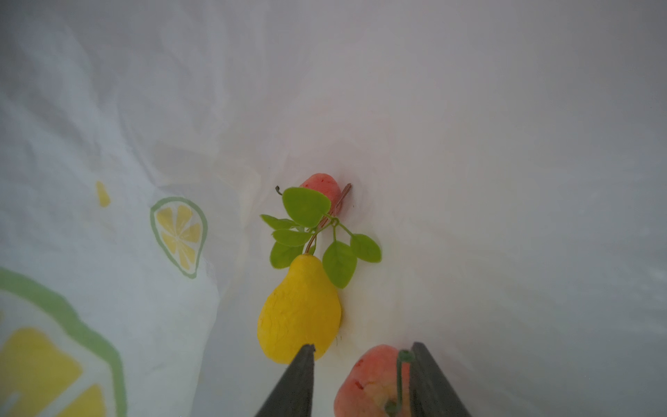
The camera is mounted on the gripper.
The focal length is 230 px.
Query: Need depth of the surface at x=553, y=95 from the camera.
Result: 95 mm
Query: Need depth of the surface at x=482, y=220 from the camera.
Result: 106 mm
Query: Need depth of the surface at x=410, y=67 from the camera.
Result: 160 mm
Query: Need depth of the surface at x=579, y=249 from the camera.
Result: 80 mm
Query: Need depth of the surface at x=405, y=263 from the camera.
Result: 134 mm
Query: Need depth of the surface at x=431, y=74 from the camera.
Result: 146 mm
